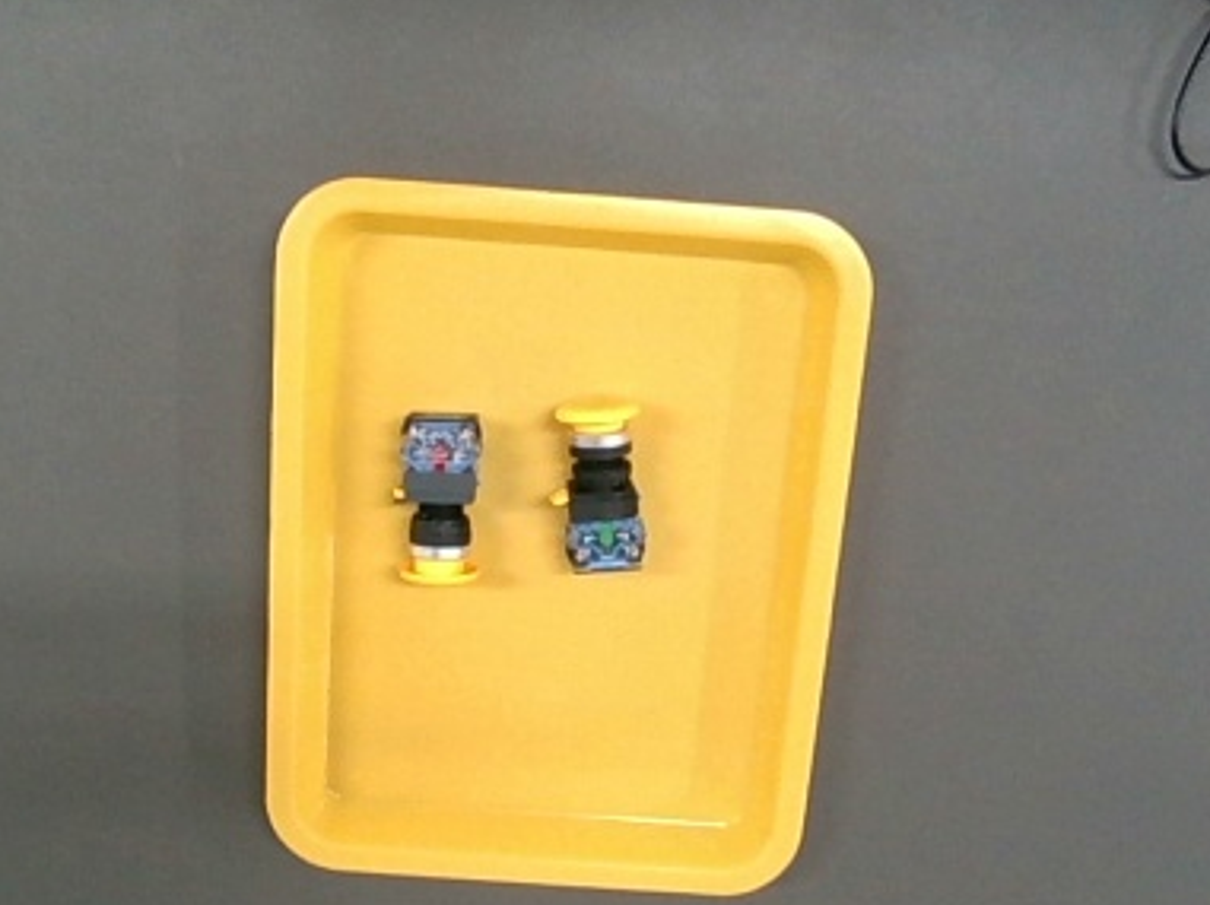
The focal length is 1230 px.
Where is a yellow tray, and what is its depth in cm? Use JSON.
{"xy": [551, 725], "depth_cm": 62.5}
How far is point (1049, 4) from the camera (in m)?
0.546
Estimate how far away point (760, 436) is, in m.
0.592
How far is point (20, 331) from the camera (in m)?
0.582
